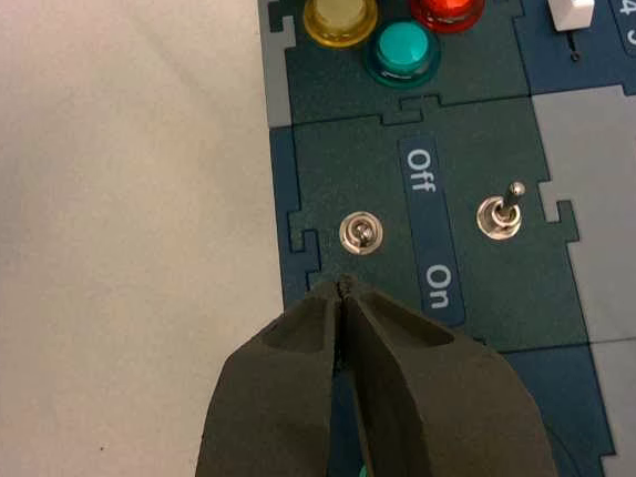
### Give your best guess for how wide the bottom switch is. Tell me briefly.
From the image, the width of the bottom switch is estimated at 1.7 centimetres.

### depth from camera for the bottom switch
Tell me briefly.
The camera sees the bottom switch at a depth of 18.6 centimetres.

